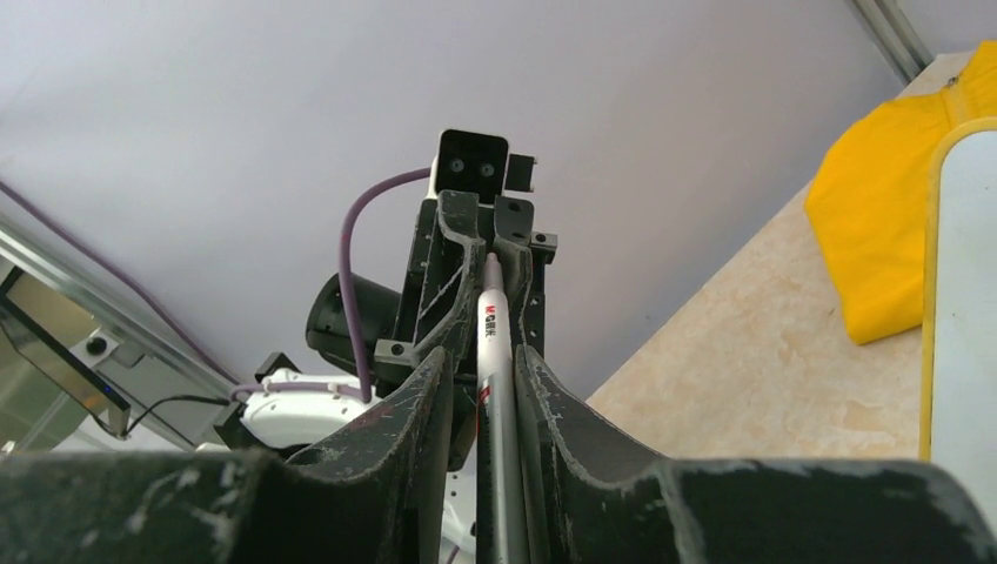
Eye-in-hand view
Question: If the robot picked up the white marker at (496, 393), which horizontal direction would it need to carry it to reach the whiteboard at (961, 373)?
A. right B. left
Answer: A

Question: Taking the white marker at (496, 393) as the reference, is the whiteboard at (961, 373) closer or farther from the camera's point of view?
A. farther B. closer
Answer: A

